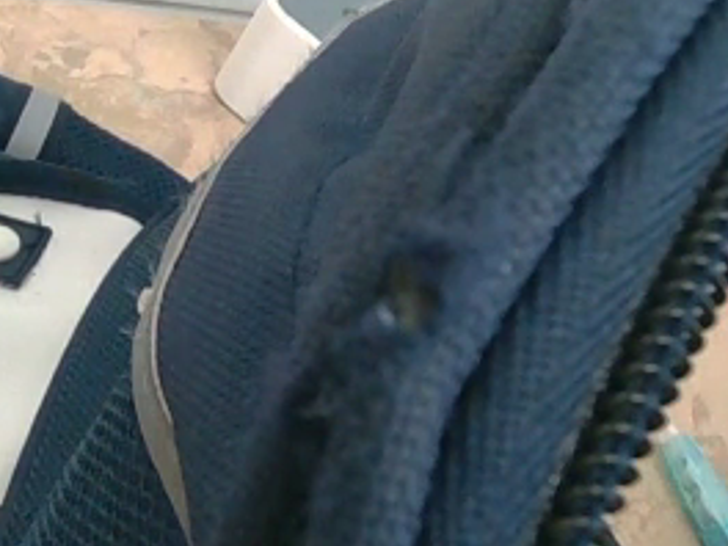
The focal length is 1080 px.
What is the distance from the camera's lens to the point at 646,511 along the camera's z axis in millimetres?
530

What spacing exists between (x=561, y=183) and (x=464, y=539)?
0.061 ft

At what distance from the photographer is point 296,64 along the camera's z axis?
53.3 cm

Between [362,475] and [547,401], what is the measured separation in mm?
10

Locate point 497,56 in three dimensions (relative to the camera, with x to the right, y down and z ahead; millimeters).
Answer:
(8, -13, 64)

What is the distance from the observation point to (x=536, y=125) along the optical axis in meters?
0.056

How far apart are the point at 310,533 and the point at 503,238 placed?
0.060 feet

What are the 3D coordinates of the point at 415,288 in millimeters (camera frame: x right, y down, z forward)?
(2, 1, 55)

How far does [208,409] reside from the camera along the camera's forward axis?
0.094 metres

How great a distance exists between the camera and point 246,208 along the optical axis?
0.344 ft

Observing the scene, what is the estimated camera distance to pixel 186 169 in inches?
19.75

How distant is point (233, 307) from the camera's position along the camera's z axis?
0.321 feet

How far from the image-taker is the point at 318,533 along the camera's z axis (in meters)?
0.055

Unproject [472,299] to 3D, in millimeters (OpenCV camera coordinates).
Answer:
(5, 1, 54)

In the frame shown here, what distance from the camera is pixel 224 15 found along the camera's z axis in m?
0.678
